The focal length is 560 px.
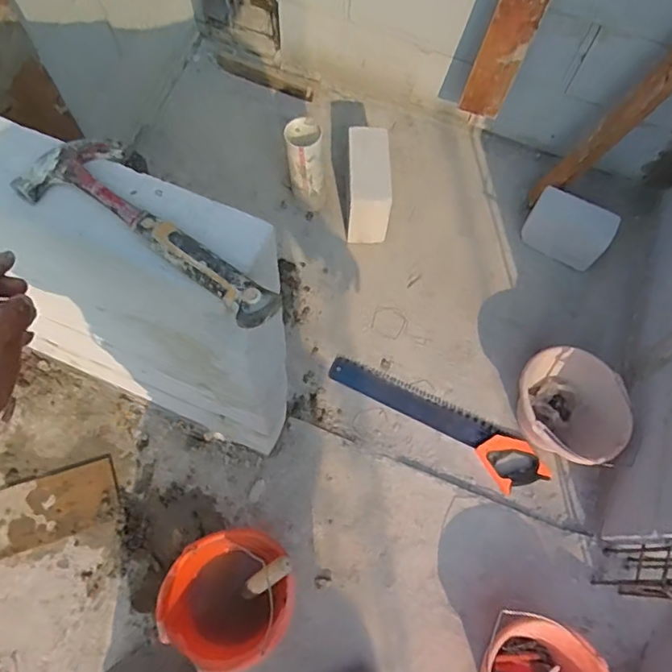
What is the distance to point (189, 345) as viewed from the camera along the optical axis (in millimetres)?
726

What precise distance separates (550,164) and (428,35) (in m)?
0.52

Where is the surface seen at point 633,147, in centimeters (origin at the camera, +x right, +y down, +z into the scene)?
(84.2, -53.4, 157.9)

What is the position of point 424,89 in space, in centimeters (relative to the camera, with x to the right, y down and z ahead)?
(26.2, -73.2, 166.1)

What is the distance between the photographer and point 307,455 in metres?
1.31

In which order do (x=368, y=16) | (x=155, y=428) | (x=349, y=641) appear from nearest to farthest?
(x=349, y=641) < (x=155, y=428) < (x=368, y=16)

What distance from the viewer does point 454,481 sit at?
1.33 metres

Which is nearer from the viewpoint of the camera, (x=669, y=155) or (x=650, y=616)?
(x=650, y=616)

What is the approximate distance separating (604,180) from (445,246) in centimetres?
61.3

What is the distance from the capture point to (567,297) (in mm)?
1498

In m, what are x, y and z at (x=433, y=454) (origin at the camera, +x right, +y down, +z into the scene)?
(0.235, 0.286, 1.353)

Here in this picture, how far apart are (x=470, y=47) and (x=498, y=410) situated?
0.93m

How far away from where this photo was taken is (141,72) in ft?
5.07

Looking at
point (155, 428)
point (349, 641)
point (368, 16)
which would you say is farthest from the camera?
point (368, 16)

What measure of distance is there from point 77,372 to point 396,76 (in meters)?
1.22

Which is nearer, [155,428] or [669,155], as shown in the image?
[155,428]

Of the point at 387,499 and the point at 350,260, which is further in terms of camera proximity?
the point at 350,260

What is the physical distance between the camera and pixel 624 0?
4.191ft

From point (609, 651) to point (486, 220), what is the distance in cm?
109.4

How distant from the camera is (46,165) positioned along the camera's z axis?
0.54 m

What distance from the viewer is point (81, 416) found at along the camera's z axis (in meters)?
1.35

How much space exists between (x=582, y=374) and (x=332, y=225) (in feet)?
2.45

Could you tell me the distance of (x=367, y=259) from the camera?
1544 millimetres
